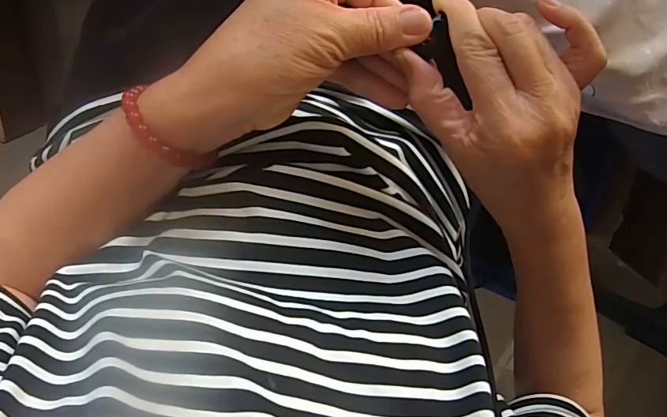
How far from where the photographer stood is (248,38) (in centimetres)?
21.7

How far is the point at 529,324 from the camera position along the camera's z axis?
0.314 metres

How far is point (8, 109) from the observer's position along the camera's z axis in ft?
1.991

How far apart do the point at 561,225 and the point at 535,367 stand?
0.111m

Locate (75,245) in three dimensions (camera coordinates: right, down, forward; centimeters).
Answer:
(-14.2, 1.8, 24.2)

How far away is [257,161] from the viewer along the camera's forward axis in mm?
286

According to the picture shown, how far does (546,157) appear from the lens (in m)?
0.225

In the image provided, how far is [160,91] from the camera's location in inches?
8.87

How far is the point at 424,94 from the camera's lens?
0.818 feet

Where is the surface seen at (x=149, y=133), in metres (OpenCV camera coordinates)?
(-0.088, -0.039, 0.225)

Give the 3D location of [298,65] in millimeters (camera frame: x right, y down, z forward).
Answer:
(-13, -67, 222)

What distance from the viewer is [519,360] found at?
1.142 ft

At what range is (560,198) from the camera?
25.9 centimetres
